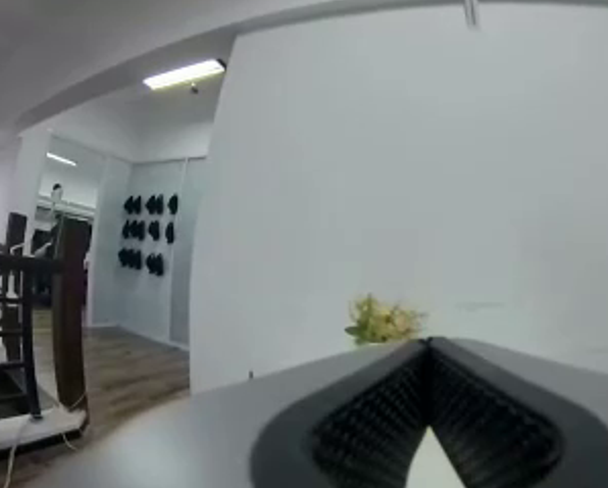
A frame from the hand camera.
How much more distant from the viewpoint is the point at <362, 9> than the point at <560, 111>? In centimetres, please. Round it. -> About 32cm
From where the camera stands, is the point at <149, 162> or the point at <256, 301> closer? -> The point at <256, 301>
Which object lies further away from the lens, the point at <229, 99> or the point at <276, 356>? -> The point at <229, 99>
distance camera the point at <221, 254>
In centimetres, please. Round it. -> About 113cm
